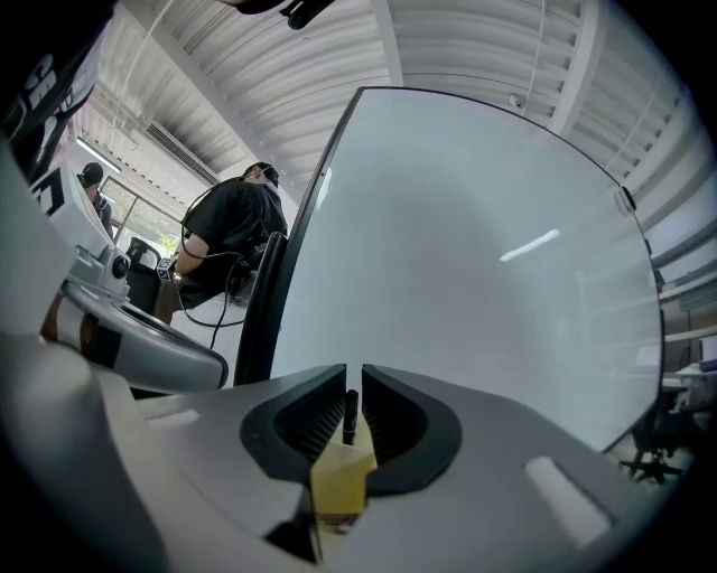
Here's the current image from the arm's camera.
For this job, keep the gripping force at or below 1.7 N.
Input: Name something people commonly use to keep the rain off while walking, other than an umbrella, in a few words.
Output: A raincoat
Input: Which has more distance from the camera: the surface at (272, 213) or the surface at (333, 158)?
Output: the surface at (272, 213)
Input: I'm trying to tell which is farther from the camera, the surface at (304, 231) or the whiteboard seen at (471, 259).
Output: the surface at (304, 231)
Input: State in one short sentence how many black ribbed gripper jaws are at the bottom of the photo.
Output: There are two black ribbed gripper jaws.
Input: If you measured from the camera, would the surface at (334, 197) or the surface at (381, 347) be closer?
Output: the surface at (381, 347)
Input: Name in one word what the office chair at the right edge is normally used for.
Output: Sitting
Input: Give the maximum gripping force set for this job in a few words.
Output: 1.7 N
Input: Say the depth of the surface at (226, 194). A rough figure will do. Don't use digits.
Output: forty-seven centimetres
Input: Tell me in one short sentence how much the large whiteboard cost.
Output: I can't tell the whiteboard's price from a photo.
